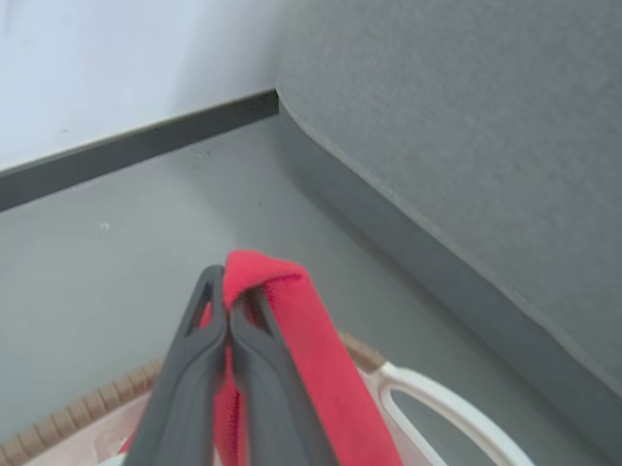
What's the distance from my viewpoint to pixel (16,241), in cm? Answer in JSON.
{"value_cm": 32.8}
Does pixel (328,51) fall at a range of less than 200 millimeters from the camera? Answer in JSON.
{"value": false}
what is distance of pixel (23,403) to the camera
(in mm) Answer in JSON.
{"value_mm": 256}
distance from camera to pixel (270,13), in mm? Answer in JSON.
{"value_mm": 444}
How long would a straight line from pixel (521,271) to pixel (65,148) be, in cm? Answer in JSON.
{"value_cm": 42.0}
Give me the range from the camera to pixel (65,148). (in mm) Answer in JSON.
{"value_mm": 365}
